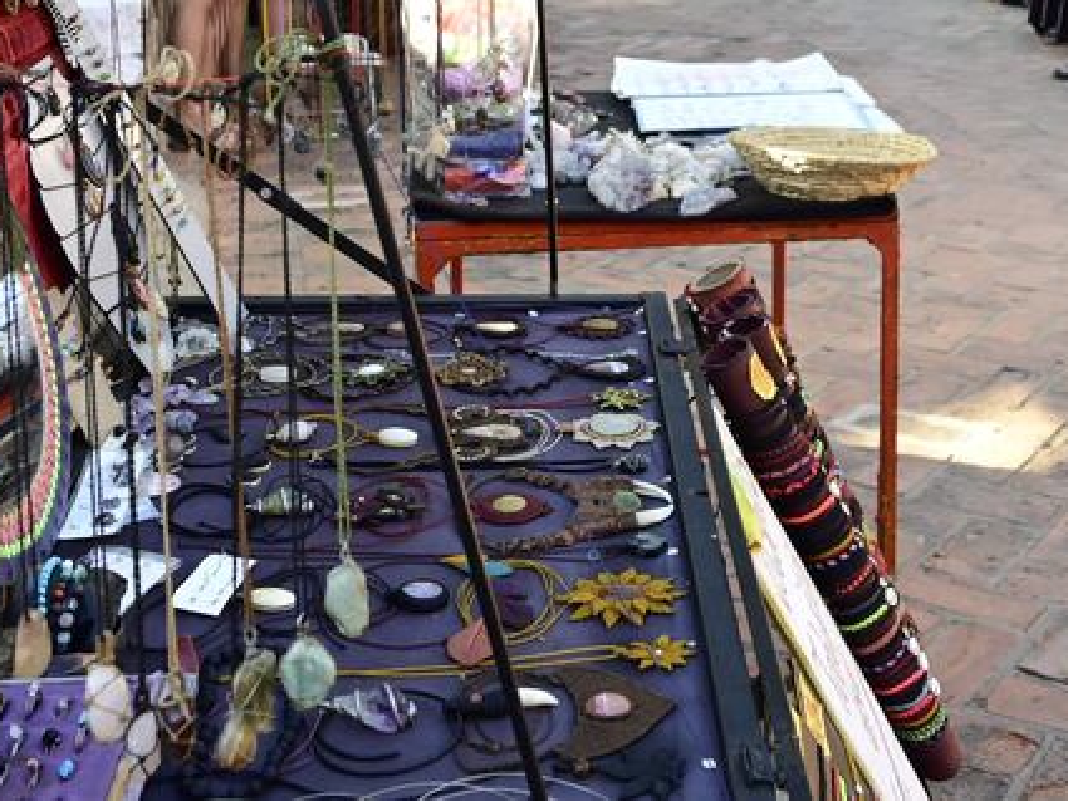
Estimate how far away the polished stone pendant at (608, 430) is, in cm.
243.4
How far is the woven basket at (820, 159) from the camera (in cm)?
324.8
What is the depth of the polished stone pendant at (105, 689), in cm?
165.2
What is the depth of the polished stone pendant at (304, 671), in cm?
170.8
